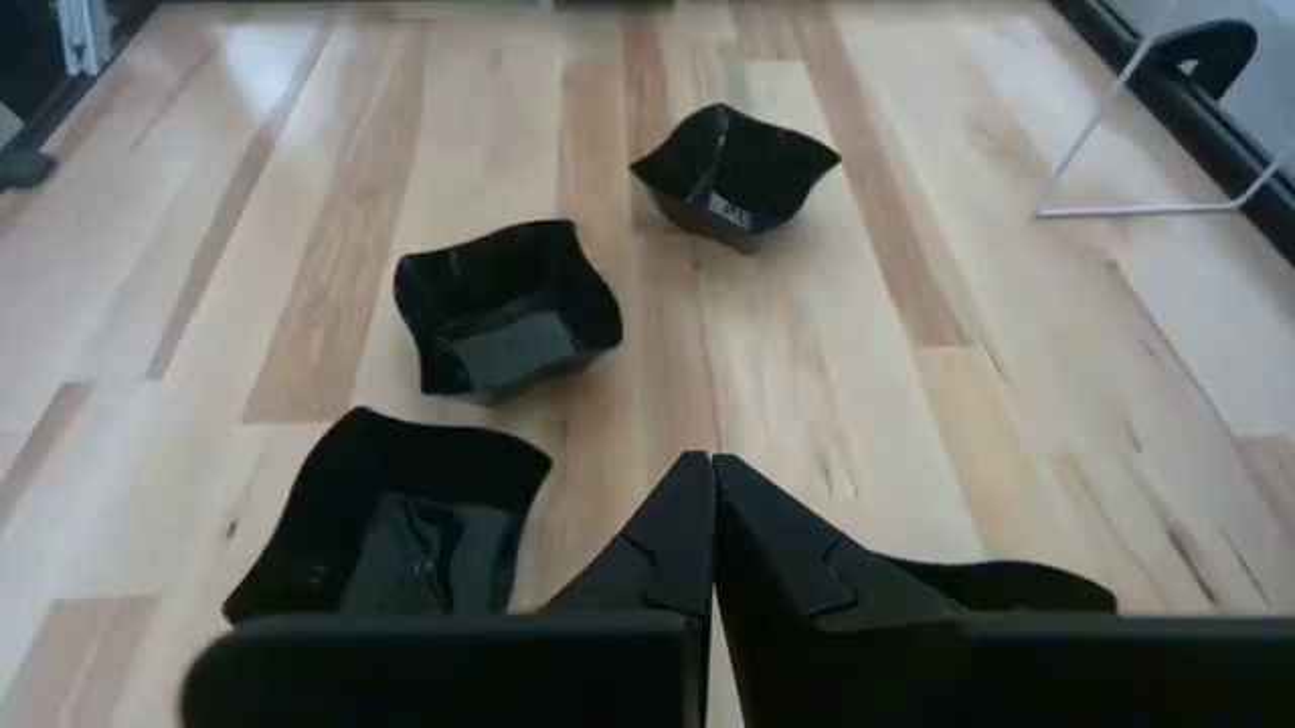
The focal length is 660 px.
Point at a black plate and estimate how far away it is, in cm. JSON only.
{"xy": [506, 302], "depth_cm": 32.8}
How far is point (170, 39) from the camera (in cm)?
48.6
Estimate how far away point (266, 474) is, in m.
0.275
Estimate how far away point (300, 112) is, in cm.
43.1
